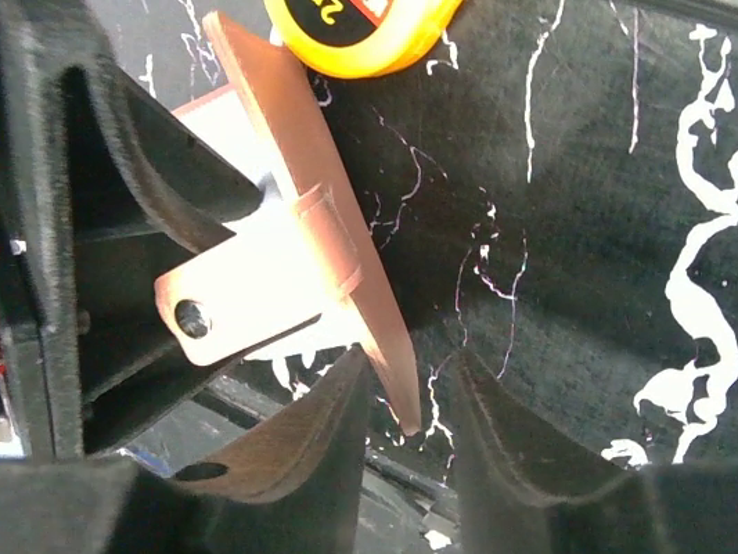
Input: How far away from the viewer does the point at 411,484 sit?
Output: Roughly 0.249 meters.
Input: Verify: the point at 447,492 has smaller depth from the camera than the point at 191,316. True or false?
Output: False
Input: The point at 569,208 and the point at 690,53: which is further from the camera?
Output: The point at 569,208.
